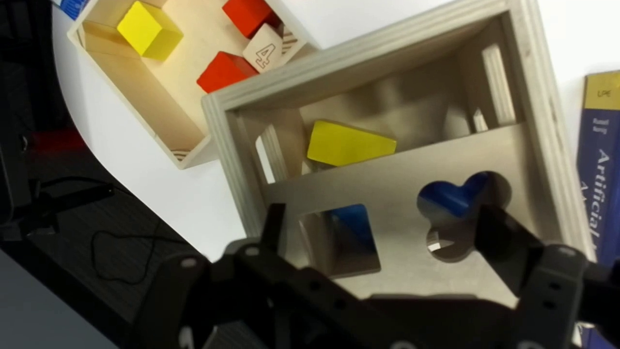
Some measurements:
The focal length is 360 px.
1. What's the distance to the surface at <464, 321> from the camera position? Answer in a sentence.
The camera's distance to the surface at <464, 321> comes out to 8.7 cm.
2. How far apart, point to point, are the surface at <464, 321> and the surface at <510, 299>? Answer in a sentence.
The estimated distance from the surface at <510, 299> to the surface at <464, 321> is 9.4 cm.
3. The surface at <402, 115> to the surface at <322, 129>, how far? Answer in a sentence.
The segment joining the surface at <402, 115> and the surface at <322, 129> has a length of 6.2 cm.
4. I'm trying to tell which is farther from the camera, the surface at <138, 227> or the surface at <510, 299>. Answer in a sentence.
Of the surface at <138, 227> and the surface at <510, 299>, the one sitting further away is the surface at <138, 227>.
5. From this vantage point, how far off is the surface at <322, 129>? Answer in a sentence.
The camera sees the surface at <322, 129> at a depth of 26.3 cm.
